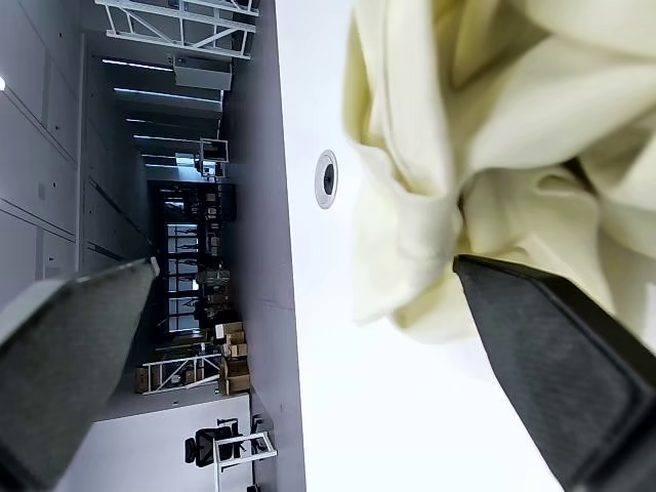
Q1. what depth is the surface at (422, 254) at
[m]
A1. Approximately 0.088 m.

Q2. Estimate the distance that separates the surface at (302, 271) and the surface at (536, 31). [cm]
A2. They're about 41.8 cm apart.

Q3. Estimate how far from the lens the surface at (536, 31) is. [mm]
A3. Estimated at 74 mm.

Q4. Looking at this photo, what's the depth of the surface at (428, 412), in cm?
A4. About 20.2 cm.

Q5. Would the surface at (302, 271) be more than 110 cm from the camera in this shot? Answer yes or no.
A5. No

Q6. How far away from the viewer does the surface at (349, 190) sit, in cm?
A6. Close to 31.4 cm.

